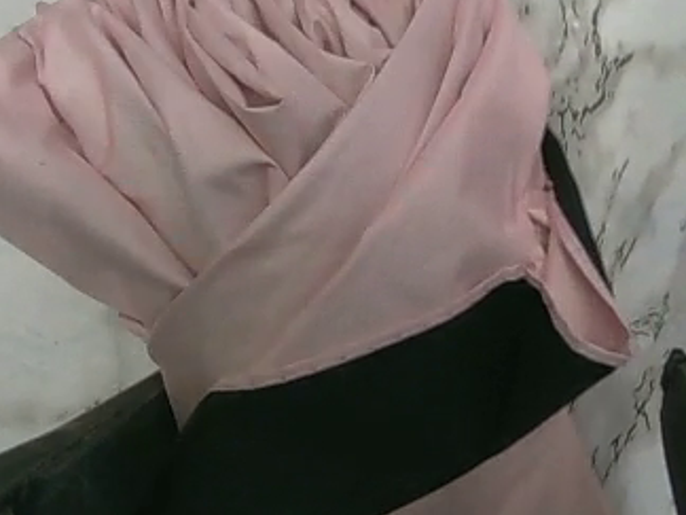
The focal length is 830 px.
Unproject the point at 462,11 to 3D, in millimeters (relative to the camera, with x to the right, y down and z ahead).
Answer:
(17, -35, 118)

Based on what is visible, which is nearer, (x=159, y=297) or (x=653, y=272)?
(x=159, y=297)

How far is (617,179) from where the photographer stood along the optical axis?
0.519ft

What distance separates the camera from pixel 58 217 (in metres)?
0.11

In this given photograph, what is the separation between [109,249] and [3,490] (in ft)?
0.10

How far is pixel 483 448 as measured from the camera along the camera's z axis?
0.377ft

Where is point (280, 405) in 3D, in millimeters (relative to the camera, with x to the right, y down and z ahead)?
(-8, 19, 108)

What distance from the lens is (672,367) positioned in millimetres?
136

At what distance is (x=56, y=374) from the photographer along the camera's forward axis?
0.18 metres

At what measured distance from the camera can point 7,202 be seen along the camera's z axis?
0.11 metres

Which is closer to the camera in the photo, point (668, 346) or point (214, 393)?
point (214, 393)

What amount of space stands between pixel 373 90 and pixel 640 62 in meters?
0.07

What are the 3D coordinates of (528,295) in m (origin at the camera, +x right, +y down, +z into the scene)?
(0.025, 0.005, 0.111)

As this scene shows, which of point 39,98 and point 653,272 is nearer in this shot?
point 39,98

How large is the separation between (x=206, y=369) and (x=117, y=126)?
0.106ft

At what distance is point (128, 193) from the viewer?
10.7 centimetres

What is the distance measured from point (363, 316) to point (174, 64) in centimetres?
3.9

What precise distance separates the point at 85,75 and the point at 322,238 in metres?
0.04

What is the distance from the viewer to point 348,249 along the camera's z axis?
0.347 ft

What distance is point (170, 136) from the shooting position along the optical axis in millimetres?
105
